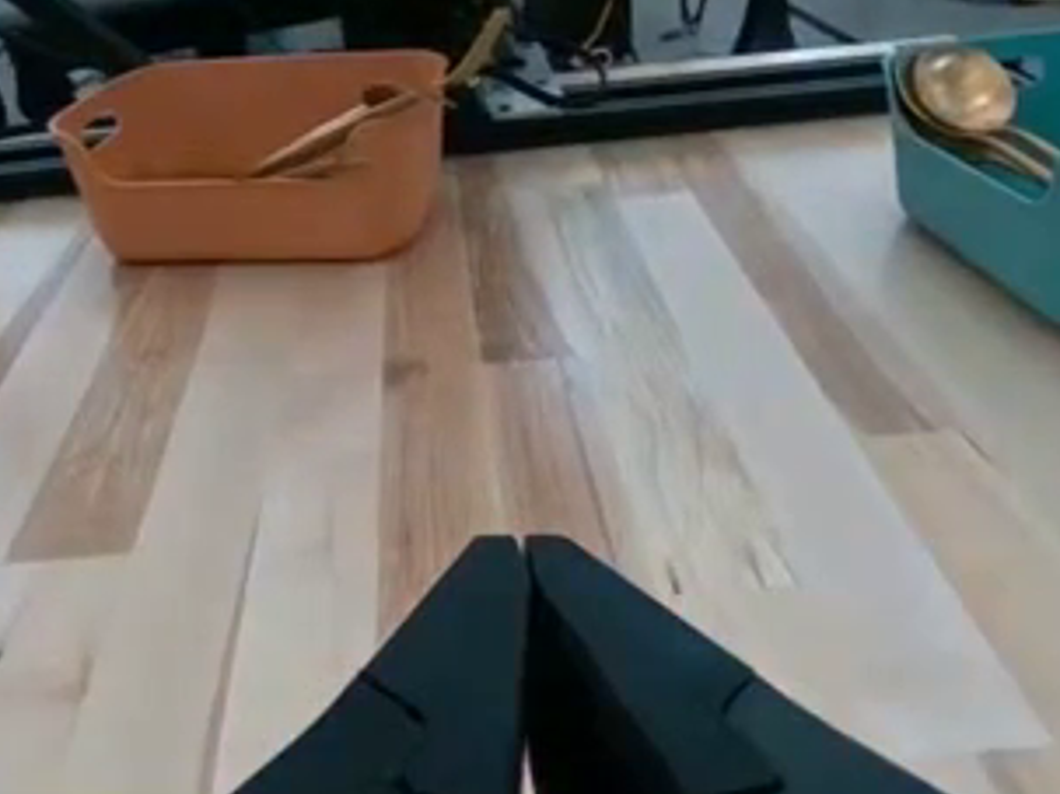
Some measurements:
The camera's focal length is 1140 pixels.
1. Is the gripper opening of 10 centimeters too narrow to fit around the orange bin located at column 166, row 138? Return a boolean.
True
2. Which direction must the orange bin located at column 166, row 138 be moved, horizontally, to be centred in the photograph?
Right.
